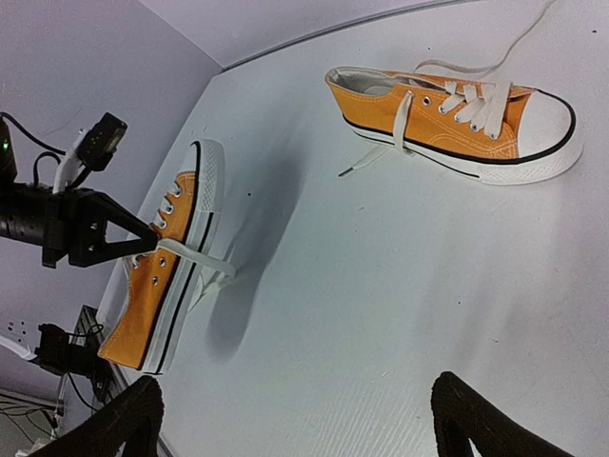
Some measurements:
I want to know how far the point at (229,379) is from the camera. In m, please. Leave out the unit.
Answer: 0.336
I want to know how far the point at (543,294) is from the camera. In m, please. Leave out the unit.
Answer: 0.180
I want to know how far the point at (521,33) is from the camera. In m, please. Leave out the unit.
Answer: 0.261
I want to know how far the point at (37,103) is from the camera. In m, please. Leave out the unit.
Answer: 0.542
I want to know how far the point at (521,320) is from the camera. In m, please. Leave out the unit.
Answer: 0.184
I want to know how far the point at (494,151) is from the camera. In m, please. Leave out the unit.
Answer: 0.212
